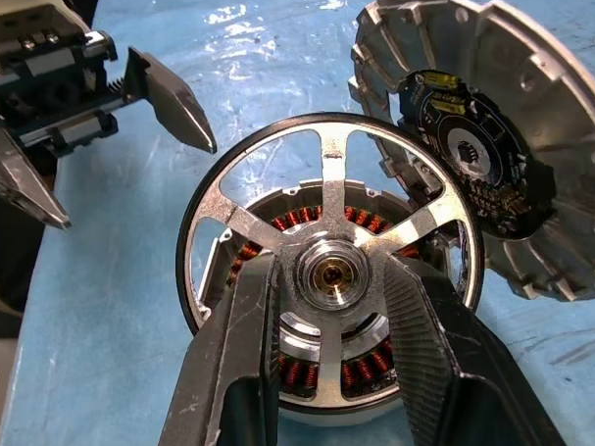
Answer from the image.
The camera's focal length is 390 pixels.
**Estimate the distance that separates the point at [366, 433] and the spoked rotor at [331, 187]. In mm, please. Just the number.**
98

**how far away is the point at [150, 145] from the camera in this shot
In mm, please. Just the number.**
262

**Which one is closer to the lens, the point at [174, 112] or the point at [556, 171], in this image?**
point at [556, 171]

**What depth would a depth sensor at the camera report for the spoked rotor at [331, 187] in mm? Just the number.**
105

